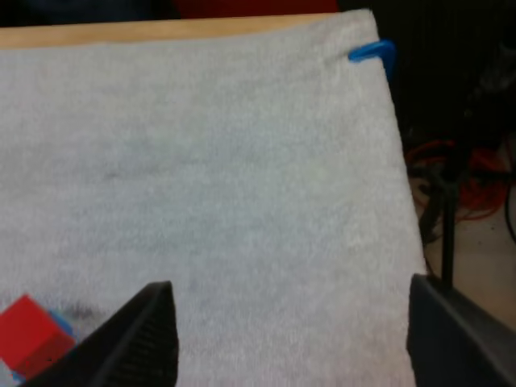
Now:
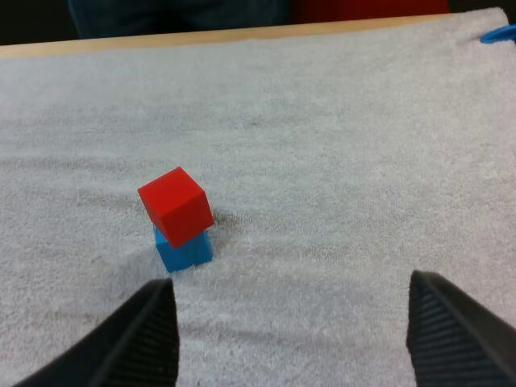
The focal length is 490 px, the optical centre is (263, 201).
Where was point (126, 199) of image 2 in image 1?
out of view
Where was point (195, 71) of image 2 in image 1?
[36, 93]
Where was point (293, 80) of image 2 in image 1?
[154, 109]
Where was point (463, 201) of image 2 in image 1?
[329, 276]
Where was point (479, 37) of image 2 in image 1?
[347, 54]
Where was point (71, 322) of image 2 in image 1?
out of view
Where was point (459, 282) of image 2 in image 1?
[325, 375]
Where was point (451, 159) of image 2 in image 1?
[318, 221]
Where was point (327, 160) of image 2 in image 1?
[197, 225]
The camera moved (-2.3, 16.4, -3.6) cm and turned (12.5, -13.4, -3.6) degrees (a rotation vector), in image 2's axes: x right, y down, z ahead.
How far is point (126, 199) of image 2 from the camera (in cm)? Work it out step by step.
Match in image 1: out of view, so can't triangulate
Estimated depth ≈ 48.3 cm
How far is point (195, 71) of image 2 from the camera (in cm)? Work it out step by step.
Match in image 1: (36, 93)
Lens distortion: small
Without the rotation = (36, 93) rotated by (-12.5, 13.4, 3.6) degrees = (171, 197)
Disparity in y = 197 − 71 = 126 px
Pixels from centre = 197 − 201 = -4 px
Depth = (focal length × move down − pixels from centre × move ahead) ÷ disparity = (490 × 16.4 − (-4) × (-3.6)) ÷ 126 = (8036 − 14.4) ÷ 126 = 8021.6 ÷ 126 = 63.7 cm
